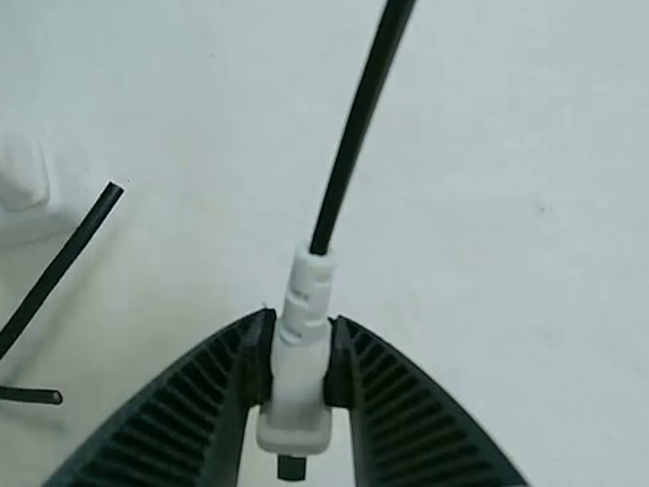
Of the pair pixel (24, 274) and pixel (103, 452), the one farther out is pixel (24, 274).
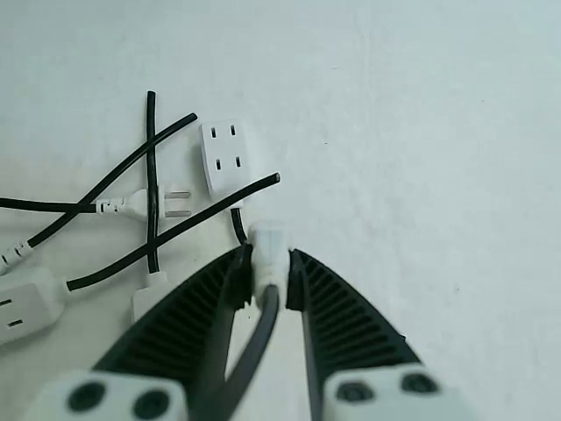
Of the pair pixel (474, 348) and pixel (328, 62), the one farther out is pixel (328, 62).
